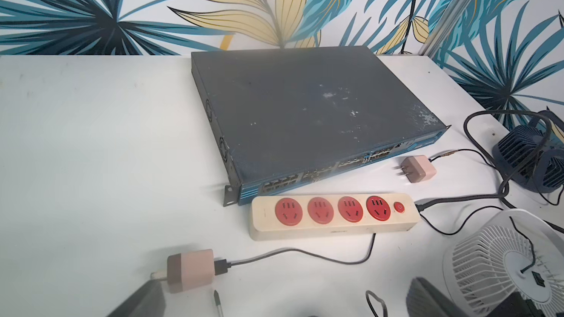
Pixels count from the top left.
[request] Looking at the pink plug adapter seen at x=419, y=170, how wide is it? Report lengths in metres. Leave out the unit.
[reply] 0.049
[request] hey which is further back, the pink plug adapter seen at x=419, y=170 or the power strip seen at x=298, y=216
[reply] pink plug adapter
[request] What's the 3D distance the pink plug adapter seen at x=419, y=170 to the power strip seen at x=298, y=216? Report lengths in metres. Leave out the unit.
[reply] 0.250
